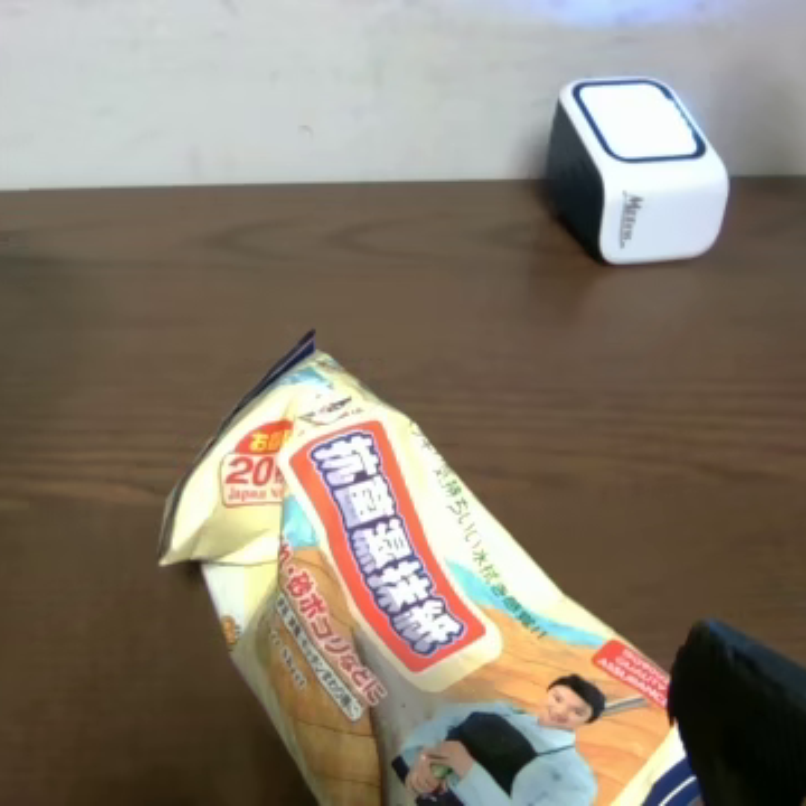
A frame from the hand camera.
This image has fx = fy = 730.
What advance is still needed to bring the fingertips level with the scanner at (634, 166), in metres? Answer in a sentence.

Measured along the approach axis, the fingertips are short of the scanner at (634, 166) by 0.394 m.

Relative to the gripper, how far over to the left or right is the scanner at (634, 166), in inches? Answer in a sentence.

Measured left/right from the fingertips, the scanner at (634, 166) sits 7.6 in to the right.

